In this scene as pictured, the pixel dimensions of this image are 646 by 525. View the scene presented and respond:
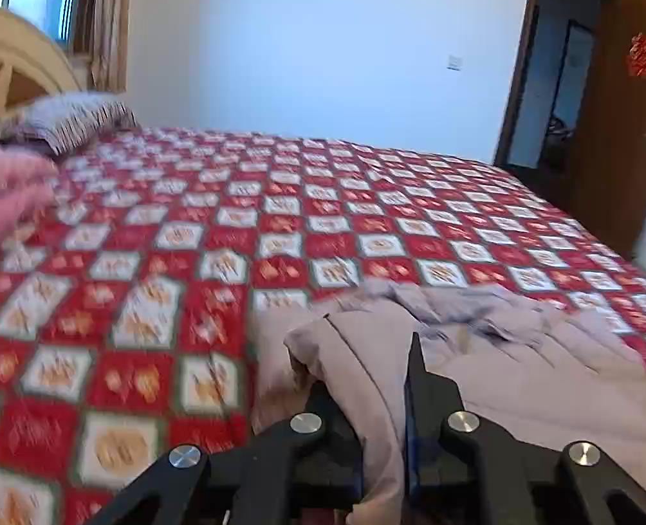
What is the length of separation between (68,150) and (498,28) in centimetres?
251.3

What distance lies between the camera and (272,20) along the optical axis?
2.021m

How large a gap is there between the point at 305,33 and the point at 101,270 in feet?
6.714

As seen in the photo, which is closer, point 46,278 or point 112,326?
point 112,326

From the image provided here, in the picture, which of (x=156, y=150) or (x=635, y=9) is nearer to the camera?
(x=156, y=150)

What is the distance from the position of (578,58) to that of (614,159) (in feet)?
7.727

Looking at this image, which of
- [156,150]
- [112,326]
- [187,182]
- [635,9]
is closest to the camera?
[112,326]

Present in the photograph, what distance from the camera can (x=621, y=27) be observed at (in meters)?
1.889

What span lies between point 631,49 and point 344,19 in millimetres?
2041

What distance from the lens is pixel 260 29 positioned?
6.698 ft

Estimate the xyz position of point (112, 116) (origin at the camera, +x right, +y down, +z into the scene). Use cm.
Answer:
(-85.5, -55.2, 133.6)

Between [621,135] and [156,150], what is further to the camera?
[621,135]

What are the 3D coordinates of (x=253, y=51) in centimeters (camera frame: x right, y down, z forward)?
(-45.2, -124.1, 210.0)

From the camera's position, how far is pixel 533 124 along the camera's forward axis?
3950 millimetres

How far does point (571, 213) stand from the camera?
2714 mm

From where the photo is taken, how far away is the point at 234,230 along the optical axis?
74.6 centimetres

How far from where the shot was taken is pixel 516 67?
2211mm

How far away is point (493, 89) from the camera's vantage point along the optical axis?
7.533 feet

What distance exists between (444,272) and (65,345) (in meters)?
0.618

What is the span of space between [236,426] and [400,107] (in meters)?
2.347

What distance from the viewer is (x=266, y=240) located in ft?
2.414

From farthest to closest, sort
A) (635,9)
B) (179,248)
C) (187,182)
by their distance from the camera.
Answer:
1. (635,9)
2. (187,182)
3. (179,248)

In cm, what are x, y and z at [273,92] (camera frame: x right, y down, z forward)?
(-32.5, -101.4, 223.6)
